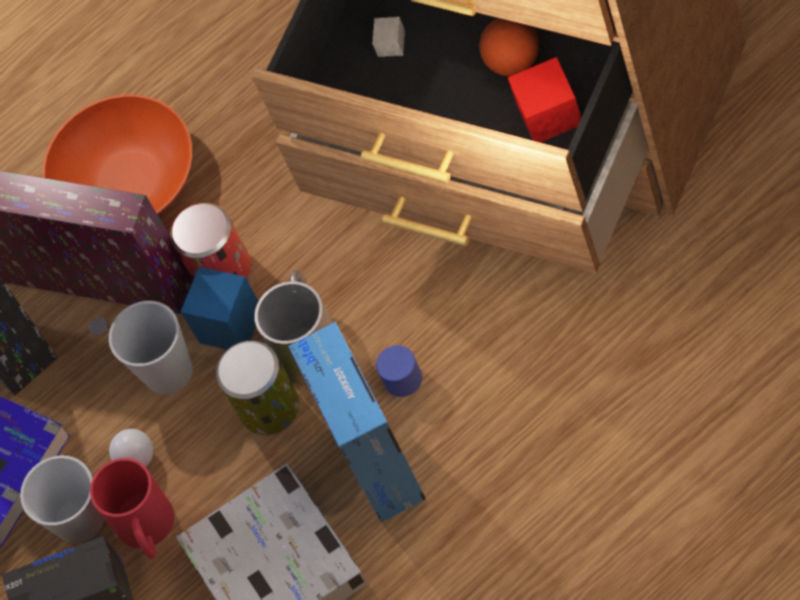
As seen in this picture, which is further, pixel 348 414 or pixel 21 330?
pixel 21 330

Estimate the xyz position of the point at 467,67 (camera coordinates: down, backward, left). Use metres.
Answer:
(-0.263, -3.360, -0.076)

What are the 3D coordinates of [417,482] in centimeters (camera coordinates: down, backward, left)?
(20.7, -337.8, -2.0)

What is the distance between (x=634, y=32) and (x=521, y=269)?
1.406 feet

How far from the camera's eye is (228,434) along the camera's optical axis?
351.4cm

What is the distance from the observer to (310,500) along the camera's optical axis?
341.0 centimetres

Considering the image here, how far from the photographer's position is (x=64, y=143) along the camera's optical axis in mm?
3711

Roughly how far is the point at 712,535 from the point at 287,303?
0.574 m

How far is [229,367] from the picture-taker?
11.248ft

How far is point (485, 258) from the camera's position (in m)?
3.550

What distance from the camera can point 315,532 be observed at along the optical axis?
339.0cm

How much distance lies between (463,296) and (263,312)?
243 mm

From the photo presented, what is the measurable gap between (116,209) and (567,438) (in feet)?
1.918

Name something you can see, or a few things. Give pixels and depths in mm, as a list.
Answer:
- box (357,422): 3243 mm

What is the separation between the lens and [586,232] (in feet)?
10.754

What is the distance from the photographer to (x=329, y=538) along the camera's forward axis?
11.098 ft

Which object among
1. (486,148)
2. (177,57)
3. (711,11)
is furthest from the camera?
(177,57)

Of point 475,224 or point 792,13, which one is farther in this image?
point 792,13
